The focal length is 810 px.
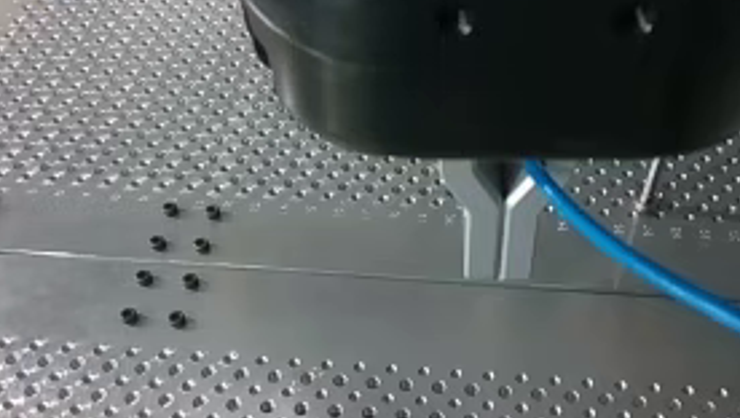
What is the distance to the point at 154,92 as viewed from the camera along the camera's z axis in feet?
2.225

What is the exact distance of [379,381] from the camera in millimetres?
493

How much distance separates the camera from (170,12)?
0.749m

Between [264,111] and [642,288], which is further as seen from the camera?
[264,111]

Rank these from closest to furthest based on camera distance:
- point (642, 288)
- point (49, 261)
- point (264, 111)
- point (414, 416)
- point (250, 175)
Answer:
point (414, 416)
point (642, 288)
point (49, 261)
point (250, 175)
point (264, 111)

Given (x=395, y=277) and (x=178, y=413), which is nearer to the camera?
(x=178, y=413)

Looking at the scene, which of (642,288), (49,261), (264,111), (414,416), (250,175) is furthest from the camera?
(264,111)

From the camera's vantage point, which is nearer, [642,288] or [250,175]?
[642,288]

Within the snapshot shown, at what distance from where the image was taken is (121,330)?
1.728 feet

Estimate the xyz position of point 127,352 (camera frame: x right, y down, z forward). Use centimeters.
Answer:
(-14.9, 8.8, 51.7)

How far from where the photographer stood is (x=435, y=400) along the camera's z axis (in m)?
0.483

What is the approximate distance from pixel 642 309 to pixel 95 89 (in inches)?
18.09

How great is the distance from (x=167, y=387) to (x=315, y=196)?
0.171 meters

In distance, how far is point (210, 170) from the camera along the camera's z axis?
2.025ft

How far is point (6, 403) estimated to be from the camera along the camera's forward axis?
49.8 centimetres

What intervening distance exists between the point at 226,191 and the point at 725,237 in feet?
1.171

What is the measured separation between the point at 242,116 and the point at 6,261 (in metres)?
0.198

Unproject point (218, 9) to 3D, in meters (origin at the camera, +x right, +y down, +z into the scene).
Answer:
(-0.135, -0.179, 0.749)

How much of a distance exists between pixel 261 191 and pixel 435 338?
6.99 inches

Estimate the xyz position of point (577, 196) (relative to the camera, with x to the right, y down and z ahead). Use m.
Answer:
(0.152, -0.009, 0.587)

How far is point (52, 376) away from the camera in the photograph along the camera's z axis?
0.509 metres

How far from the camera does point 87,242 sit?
57.6 cm

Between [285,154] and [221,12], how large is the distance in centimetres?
19.4
